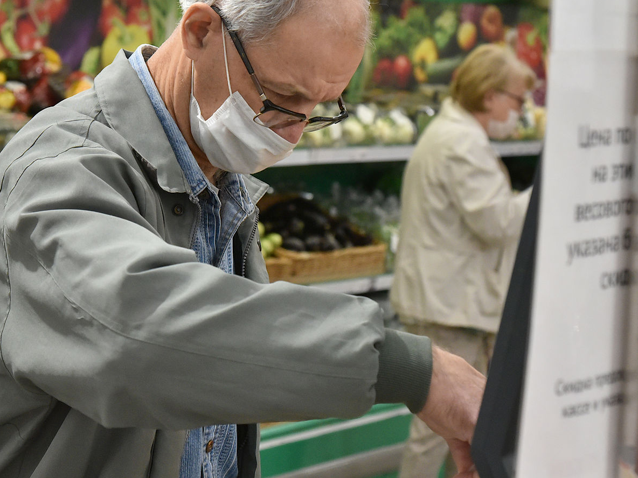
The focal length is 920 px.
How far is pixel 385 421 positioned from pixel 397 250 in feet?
2.60

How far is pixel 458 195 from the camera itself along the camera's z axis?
3442mm

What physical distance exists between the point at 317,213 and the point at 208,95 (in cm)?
279

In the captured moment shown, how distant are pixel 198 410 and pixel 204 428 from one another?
0.49 metres

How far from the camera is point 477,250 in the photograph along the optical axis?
3.53 metres

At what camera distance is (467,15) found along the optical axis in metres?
5.04

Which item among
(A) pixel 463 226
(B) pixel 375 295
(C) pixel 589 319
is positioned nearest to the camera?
(C) pixel 589 319

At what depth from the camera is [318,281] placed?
381 cm

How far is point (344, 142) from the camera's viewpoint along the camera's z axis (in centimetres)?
392

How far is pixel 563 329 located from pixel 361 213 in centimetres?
373

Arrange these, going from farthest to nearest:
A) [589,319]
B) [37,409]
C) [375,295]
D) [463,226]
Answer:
[375,295]
[463,226]
[37,409]
[589,319]

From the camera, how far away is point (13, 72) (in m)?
3.30

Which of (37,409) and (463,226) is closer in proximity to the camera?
(37,409)

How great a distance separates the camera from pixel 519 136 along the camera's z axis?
456 centimetres

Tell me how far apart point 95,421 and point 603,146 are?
2.39 feet

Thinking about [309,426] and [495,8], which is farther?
[495,8]

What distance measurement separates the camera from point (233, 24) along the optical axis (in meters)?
1.30

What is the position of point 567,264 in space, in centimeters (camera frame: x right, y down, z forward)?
(16, 2, 62)

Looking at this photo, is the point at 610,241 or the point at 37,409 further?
the point at 37,409

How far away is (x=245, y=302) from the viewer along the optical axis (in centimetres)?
86

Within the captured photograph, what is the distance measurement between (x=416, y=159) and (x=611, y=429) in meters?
2.93

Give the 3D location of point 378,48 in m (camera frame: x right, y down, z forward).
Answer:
(0.29, -0.94, 4.55)

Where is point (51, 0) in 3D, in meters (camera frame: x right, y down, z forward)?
(-1.04, -0.93, 3.49)
